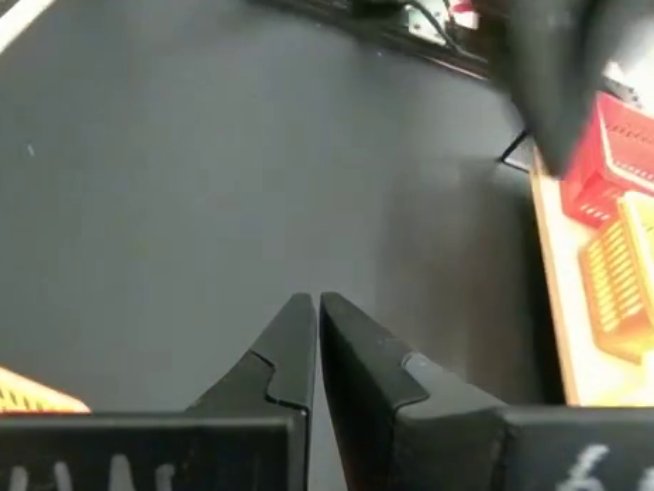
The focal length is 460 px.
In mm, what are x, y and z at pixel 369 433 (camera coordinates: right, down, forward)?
(6, 28, 70)

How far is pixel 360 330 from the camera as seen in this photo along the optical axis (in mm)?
85

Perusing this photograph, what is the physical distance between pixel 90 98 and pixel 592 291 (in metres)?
0.43

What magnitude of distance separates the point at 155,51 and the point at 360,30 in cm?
25.0

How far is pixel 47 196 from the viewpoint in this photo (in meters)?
0.32

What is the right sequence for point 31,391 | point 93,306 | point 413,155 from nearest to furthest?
point 31,391, point 93,306, point 413,155

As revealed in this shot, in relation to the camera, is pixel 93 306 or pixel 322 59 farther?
pixel 322 59

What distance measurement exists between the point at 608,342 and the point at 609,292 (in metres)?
0.04

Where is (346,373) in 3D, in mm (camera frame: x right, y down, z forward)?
(3, 22, 81)

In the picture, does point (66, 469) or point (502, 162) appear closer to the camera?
point (66, 469)

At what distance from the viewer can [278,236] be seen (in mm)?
366

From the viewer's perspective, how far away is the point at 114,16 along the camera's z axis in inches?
17.34

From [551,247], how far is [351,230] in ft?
0.53

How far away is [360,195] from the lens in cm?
41.9

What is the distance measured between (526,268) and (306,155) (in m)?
0.23

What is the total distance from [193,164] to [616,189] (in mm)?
341

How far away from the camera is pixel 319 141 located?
43.9cm

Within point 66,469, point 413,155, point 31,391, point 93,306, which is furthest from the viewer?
point 413,155

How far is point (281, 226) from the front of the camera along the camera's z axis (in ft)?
1.22

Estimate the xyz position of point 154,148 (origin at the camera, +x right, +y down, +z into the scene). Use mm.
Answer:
(-144, -81, 370)

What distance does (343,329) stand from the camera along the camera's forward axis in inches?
3.36

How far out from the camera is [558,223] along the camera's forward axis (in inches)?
16.12

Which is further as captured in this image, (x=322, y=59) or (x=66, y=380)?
(x=322, y=59)
